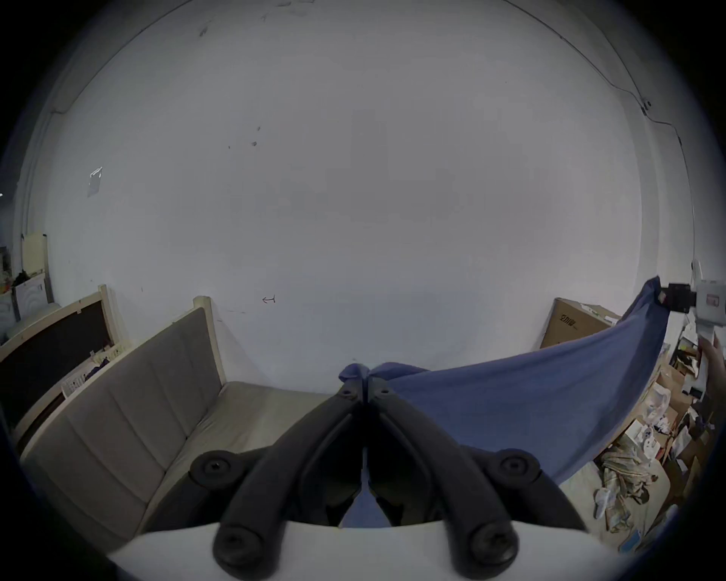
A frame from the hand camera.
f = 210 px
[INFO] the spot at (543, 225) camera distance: 66 cm.
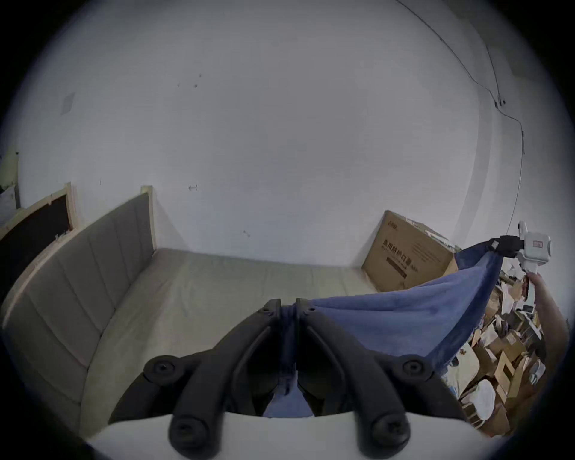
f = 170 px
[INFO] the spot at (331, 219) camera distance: 105 cm.
